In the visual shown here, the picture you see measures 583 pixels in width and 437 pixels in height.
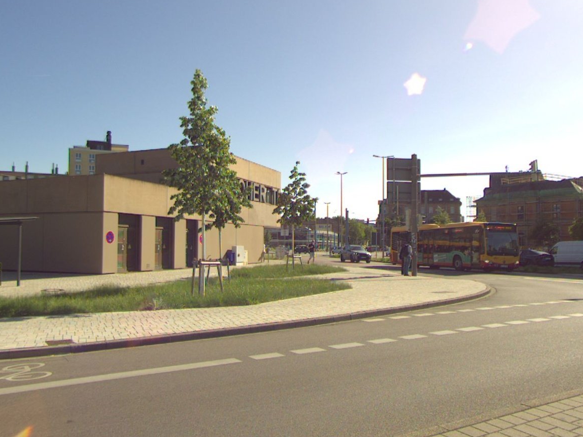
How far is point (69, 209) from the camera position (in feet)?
76.6

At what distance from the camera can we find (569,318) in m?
9.71

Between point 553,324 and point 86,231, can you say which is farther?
point 86,231

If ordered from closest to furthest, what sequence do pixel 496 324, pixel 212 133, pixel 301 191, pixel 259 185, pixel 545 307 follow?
pixel 496 324
pixel 545 307
pixel 212 133
pixel 301 191
pixel 259 185

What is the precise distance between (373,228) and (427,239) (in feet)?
77.7

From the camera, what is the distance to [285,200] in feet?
85.3

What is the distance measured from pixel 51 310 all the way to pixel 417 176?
21206 mm

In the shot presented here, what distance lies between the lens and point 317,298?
12.6 m

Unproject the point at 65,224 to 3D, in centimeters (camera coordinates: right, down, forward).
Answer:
(-1099, 29, 2339)

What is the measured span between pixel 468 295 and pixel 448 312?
4423 millimetres

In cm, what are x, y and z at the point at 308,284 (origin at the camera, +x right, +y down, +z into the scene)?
(53, 206, 1605)

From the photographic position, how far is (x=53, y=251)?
23.5 metres

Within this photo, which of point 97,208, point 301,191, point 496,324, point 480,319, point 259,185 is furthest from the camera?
point 259,185

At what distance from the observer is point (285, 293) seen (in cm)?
1412

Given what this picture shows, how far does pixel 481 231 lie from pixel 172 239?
18208 millimetres

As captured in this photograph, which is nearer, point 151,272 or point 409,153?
point 151,272

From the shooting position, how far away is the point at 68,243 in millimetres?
23291

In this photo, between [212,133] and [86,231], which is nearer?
[212,133]

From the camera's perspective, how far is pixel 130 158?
33.3 m

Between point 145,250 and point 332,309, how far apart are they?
17.6 metres

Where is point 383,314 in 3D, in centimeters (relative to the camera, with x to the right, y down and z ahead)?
(188, 191, 1035)

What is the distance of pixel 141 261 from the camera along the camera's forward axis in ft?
83.2

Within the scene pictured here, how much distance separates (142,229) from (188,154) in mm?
12887
